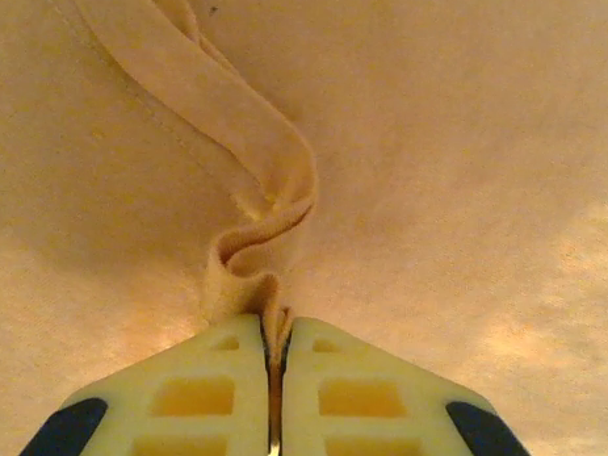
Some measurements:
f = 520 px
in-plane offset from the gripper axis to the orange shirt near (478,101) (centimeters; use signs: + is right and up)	[+4.4, +3.4]
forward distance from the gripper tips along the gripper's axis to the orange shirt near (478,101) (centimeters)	3.7
